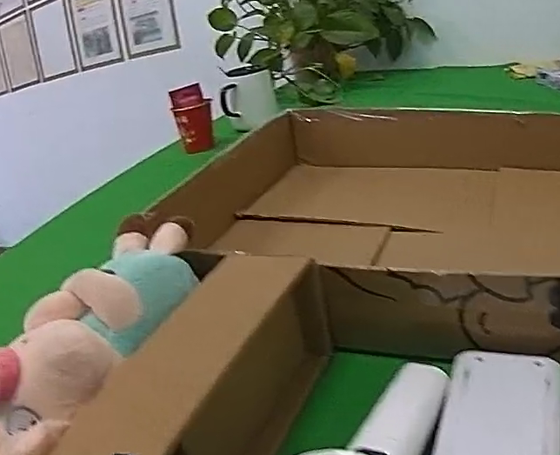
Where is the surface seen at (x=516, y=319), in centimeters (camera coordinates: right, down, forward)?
(13.5, 5.1, 28.2)

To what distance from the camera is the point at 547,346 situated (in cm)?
28.1

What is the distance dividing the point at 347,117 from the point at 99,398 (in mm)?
488

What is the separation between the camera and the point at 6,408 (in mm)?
239

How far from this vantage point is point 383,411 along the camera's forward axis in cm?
25.6

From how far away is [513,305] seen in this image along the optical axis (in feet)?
0.917

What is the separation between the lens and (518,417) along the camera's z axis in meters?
0.239

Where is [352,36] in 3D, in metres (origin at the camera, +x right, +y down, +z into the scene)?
(0.137, -0.399, 1.060)

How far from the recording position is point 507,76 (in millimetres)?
1113

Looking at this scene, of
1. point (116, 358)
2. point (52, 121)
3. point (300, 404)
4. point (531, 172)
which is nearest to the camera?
point (116, 358)

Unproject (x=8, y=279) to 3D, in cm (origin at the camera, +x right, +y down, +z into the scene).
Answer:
(-32.4, 5.0, 57.3)

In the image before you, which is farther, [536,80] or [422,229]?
[536,80]

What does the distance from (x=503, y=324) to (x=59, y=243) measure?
0.543 meters

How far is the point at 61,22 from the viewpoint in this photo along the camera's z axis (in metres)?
1.783

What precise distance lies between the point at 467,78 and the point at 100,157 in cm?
138.7

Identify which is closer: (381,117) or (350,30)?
(381,117)

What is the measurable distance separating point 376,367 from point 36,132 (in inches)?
83.62

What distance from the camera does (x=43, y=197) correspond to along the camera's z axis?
2.229 metres

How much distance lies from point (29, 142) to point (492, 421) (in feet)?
7.503

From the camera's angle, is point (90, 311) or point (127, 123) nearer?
point (90, 311)

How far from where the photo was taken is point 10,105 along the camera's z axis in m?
2.084

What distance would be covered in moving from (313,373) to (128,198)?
49.4cm

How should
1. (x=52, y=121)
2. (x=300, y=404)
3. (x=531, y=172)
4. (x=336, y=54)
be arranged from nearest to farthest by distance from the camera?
(x=300, y=404) → (x=531, y=172) → (x=336, y=54) → (x=52, y=121)
